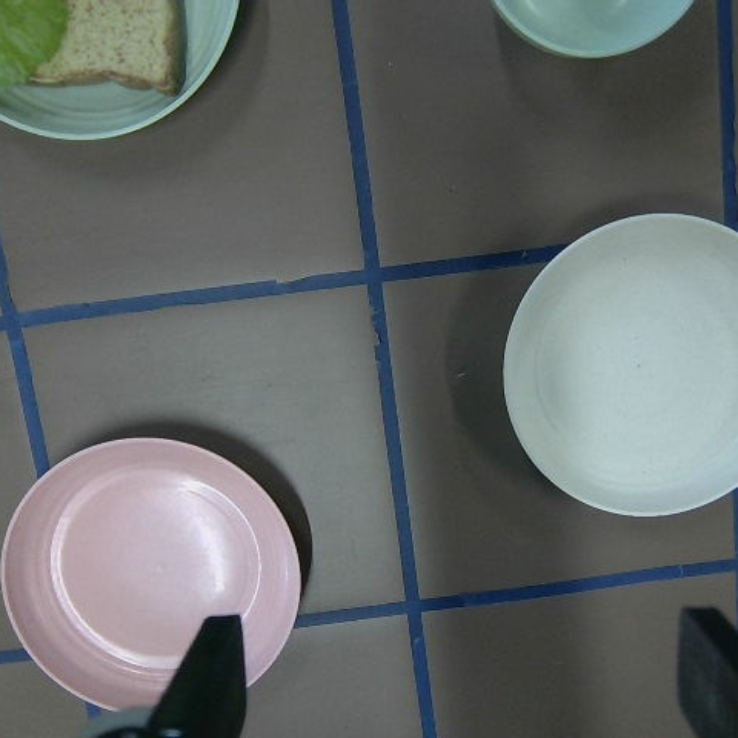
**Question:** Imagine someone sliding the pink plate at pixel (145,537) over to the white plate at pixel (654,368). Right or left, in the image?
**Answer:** right

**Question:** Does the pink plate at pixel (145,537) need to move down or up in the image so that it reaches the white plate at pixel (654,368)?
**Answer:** up

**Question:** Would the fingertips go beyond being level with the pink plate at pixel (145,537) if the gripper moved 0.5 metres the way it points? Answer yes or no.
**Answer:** yes

